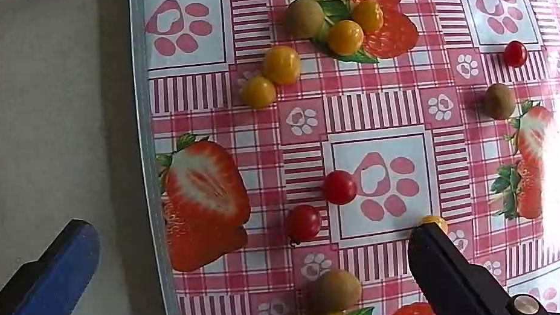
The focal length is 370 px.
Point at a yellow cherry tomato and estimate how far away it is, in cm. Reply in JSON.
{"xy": [283, 64], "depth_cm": 22.7}
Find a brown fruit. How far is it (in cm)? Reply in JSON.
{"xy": [336, 291], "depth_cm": 19.6}
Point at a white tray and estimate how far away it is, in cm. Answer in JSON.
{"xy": [34, 119], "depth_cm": 24.4}
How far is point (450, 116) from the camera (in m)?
0.232
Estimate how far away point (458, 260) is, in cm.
8.2
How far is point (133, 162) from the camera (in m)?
0.235
